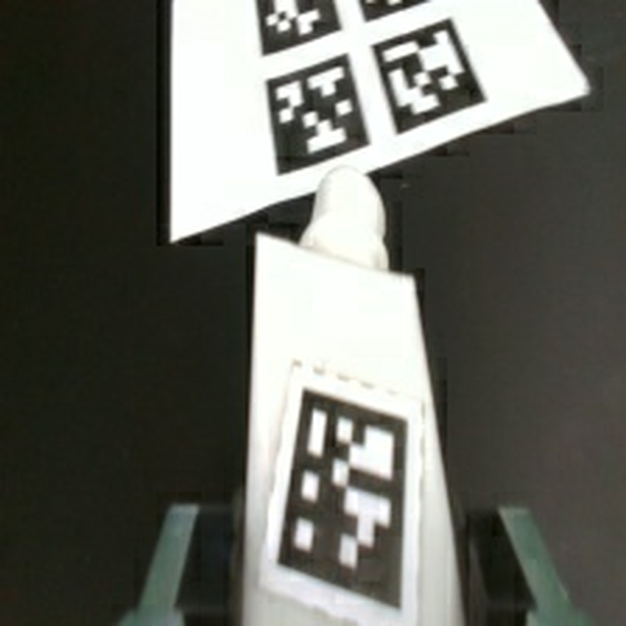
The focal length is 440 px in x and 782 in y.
the marker board at (x=350, y=107) distance from viewpoint (cm) ... 23.6
the surface at (x=588, y=65) depth (from camera) (cm) ... 23.2
the surface at (x=99, y=264) depth (from camera) (cm) ... 20.8
camera-to-surface at (x=442, y=342) distance (cm) ... 17.5
the surface at (x=568, y=202) distance to camera (cm) ... 19.7
deeper object, the surface at (x=359, y=37) vs the surface at (x=183, y=250) ... surface at (x=359, y=37)
